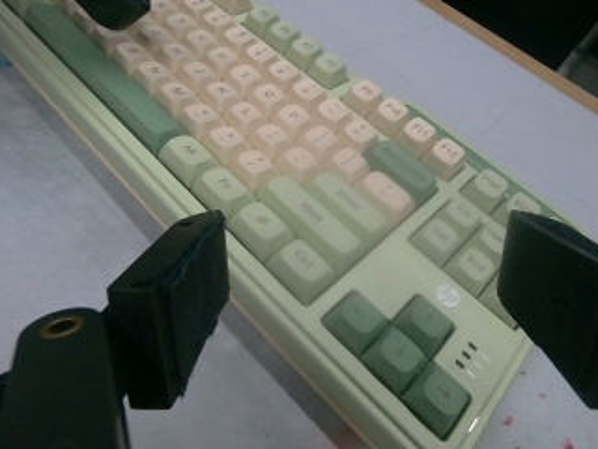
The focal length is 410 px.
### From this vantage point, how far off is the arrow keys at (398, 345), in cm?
14.0cm.

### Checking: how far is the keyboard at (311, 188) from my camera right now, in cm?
18.0cm.

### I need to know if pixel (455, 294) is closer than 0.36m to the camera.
Yes.

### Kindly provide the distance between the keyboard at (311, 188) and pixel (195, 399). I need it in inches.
3.7in.

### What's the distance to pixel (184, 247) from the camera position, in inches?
3.2in.

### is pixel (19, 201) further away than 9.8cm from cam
Yes.

